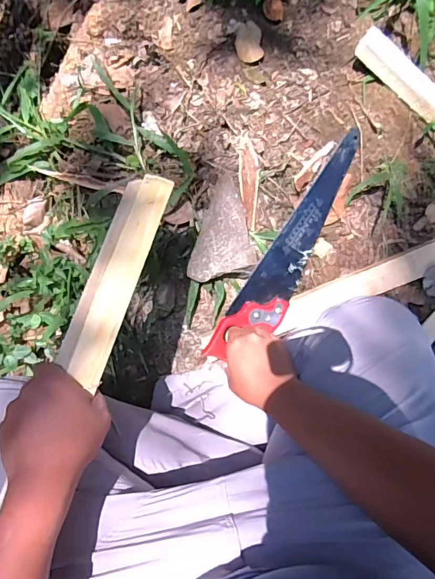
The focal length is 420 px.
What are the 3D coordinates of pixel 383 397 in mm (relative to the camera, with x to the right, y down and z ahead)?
(206, 134, 522)

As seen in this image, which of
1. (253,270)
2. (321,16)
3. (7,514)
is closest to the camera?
(7,514)

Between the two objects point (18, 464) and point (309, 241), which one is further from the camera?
point (309, 241)

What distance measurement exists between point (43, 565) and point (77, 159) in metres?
0.64

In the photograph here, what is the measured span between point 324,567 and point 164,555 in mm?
164

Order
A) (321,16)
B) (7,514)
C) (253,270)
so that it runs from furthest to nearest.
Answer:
1. (321,16)
2. (253,270)
3. (7,514)

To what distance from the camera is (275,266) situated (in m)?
0.70

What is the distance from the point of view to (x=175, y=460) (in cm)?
57.5

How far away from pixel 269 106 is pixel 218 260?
0.30 meters

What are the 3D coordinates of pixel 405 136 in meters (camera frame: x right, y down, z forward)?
(0.345, -0.281, 0.771)

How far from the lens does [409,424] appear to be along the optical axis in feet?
1.68

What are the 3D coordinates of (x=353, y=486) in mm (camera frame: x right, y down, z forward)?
(143, 209, 444)

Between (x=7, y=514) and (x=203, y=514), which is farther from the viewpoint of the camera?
(x=203, y=514)

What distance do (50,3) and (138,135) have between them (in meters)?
0.64

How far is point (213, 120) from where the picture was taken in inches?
28.65

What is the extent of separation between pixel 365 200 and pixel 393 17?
352mm

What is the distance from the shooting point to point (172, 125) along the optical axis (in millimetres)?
739

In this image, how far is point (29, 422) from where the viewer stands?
16.03 inches

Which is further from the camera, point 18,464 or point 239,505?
point 239,505

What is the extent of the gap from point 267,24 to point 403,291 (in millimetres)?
549

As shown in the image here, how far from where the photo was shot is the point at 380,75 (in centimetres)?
74.6

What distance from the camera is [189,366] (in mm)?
755

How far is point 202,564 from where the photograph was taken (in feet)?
1.43
